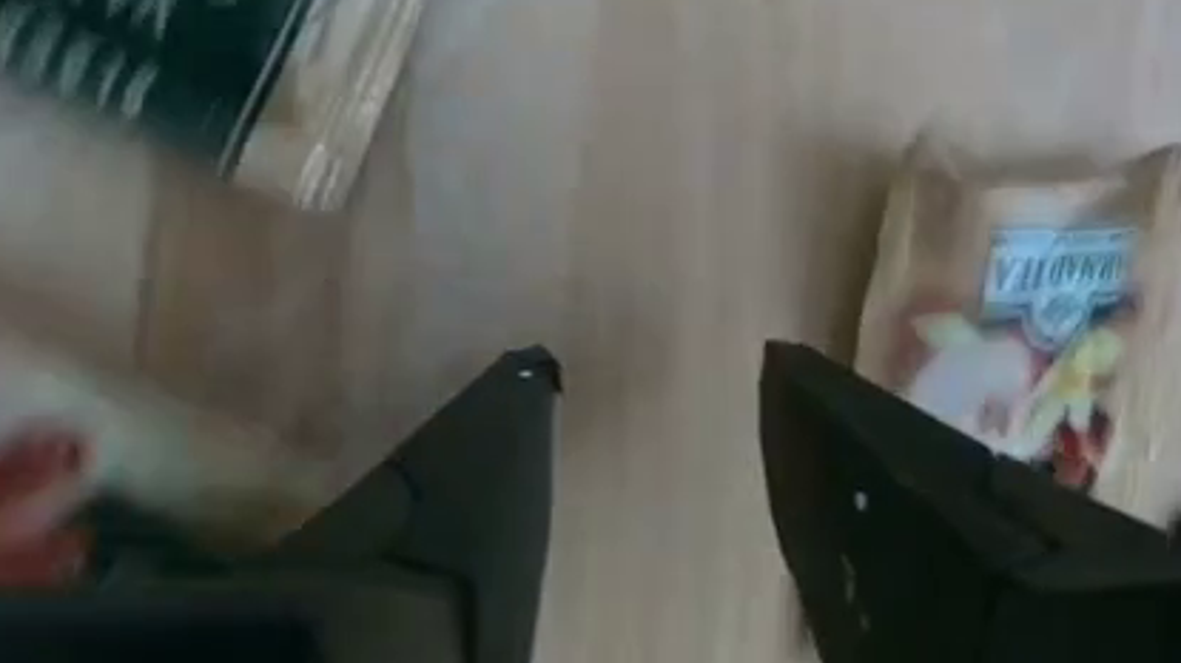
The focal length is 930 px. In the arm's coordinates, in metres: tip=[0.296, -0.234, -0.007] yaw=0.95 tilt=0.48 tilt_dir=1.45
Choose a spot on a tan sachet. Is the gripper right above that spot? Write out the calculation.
Tan sachet: at (1028, 254)
Going straight down, the gripper lands at: (639, 364)
Error right in the image ≈ 0.055 m
Error up in the image ≈ 0.010 m
Image right, in the arm's axes = (cos(yaw), sin(yaw)) = (cos(0.95), sin(0.95)) = (0.582, 0.813)
Image up, in the arm's axes = (-sin(yaw), cos(yaw)) = (-0.813, 0.582)
Move = error right · image right + error up · image up = 0.055 · (0.582, 0.813) + 0.010 · (-0.813, 0.582) = (0.024, 0.051) m
Target = tip + move = (0.296, -0.234) + (0.024, 0.051) = (0.320, -0.183) m
Distance to move = √(0.024² + 0.051²) = 0.056 m
Lined up (within 0.02 m)? 0.056 ≥ 0.02, so no
